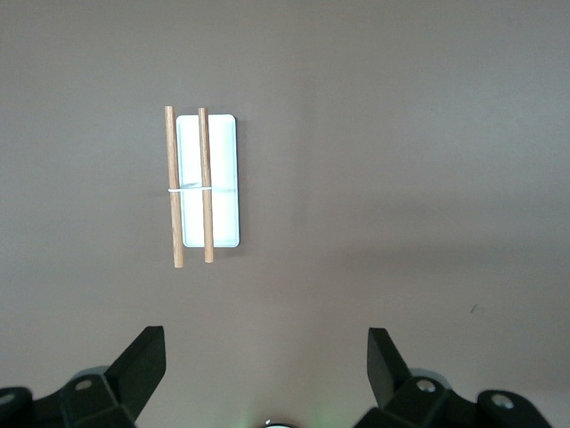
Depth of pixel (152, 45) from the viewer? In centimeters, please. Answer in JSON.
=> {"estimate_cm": 61.0}
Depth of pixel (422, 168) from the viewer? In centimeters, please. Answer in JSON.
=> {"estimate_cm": 62.3}
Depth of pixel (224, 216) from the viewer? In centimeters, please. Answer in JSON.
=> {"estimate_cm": 63.9}
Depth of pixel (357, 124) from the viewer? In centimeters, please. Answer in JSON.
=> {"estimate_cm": 61.6}
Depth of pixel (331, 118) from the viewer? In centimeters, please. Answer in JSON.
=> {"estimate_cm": 61.6}
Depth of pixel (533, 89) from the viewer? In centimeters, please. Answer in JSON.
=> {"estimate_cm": 59.5}
